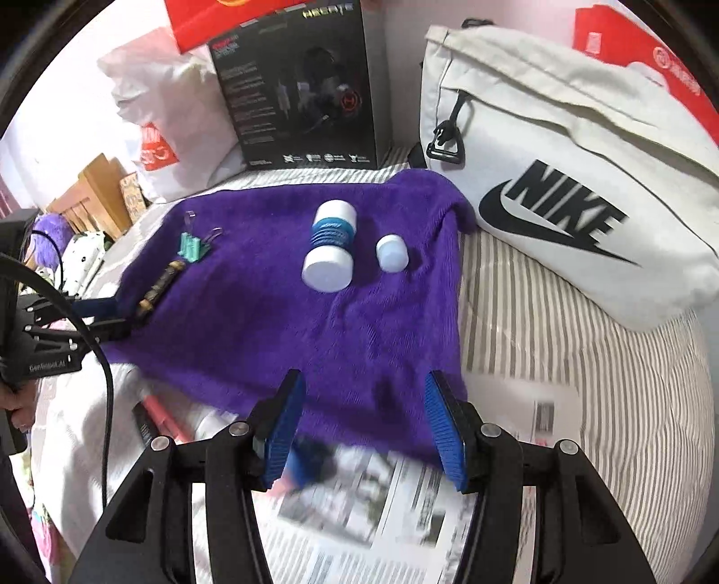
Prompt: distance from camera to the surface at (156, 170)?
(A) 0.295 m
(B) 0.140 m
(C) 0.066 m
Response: (A)

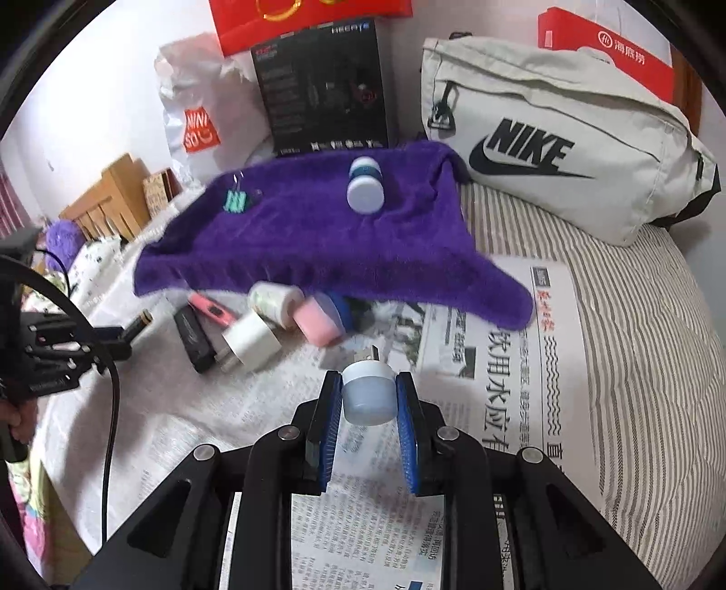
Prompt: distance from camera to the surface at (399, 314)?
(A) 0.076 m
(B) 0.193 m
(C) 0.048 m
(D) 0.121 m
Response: (B)

